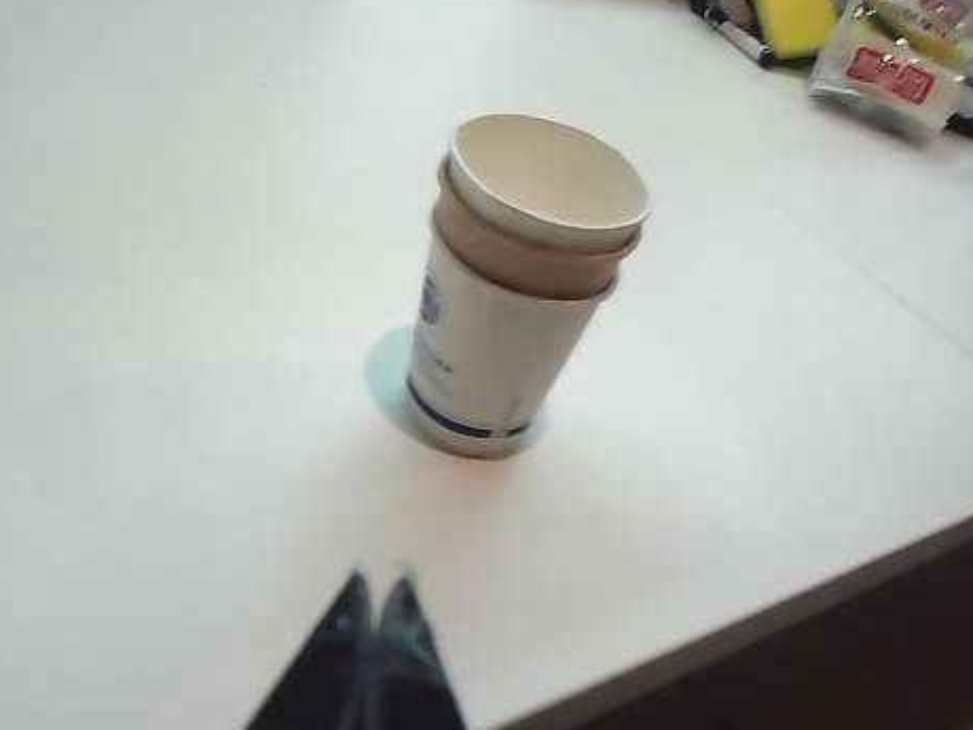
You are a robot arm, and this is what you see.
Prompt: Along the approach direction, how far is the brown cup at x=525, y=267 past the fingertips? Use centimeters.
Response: 20.5

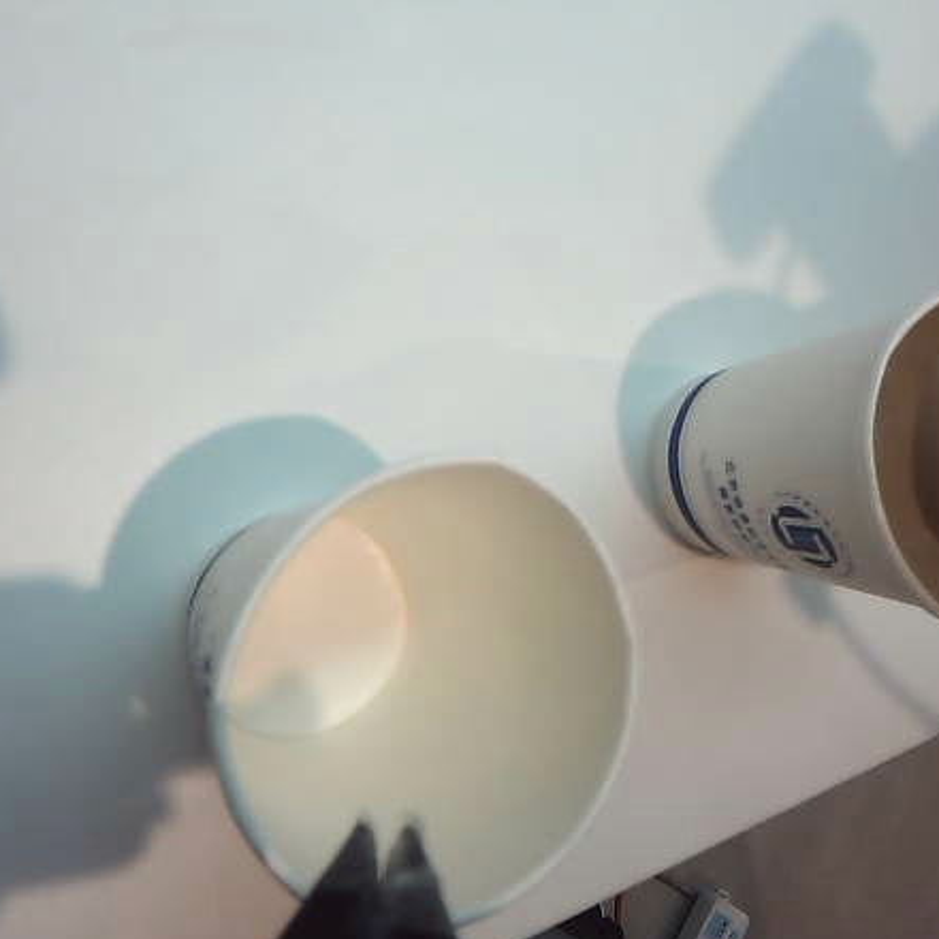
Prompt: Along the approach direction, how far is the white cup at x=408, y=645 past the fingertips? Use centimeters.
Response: 12.7

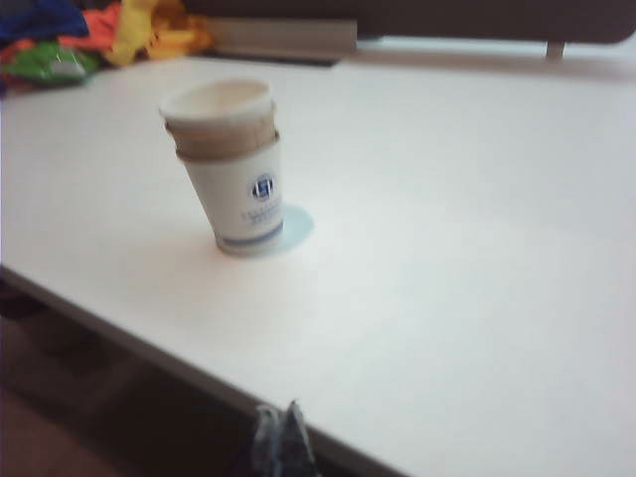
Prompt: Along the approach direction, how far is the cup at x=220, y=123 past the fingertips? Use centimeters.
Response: 20.9

